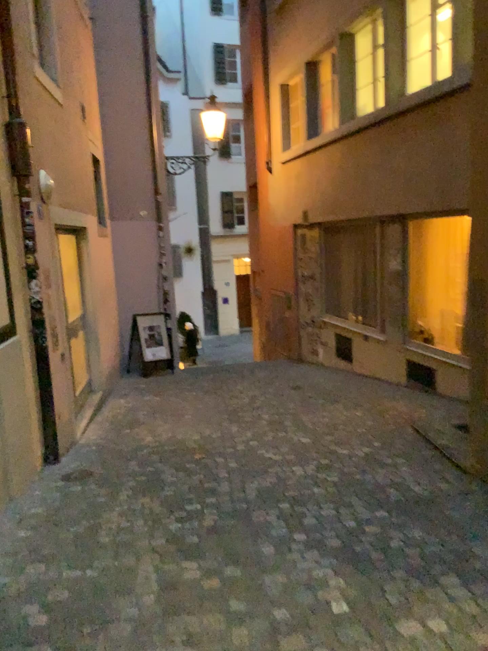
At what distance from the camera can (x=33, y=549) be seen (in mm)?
2898

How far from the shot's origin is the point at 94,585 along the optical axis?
8.19ft

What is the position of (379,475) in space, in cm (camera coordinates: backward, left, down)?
(-381, -95, 110)

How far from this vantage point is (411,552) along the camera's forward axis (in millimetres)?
2811

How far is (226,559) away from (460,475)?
1.90 metres

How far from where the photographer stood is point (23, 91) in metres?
4.39

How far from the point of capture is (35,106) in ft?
15.8

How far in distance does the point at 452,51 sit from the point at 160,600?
11.7ft

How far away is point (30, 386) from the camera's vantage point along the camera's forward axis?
4176 millimetres

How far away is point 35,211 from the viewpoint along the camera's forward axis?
4457 millimetres

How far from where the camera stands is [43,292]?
4.67 meters

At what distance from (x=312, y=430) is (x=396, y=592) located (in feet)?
8.19

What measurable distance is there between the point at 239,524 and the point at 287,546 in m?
0.39

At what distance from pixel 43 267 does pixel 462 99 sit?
3.52 m

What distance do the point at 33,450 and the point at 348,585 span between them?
2.62 metres

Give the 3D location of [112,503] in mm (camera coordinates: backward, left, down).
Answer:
(-3561, 862, 1217)

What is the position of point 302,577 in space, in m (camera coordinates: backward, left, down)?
(-2.55, -0.28, 1.22)

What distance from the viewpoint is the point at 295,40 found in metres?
3.26
